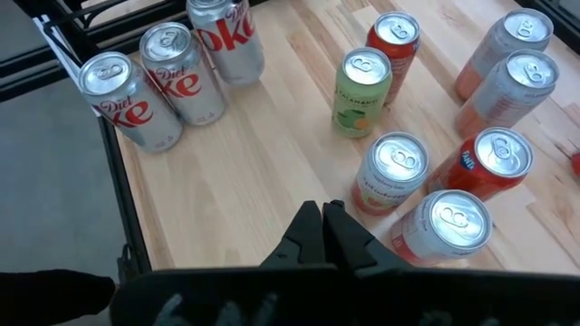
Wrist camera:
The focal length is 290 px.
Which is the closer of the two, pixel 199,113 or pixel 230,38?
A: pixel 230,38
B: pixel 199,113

A

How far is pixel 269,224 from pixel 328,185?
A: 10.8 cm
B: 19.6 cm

A

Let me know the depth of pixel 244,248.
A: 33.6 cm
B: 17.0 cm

A

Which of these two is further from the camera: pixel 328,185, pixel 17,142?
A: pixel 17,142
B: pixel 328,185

A

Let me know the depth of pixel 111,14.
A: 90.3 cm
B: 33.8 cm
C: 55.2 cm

C

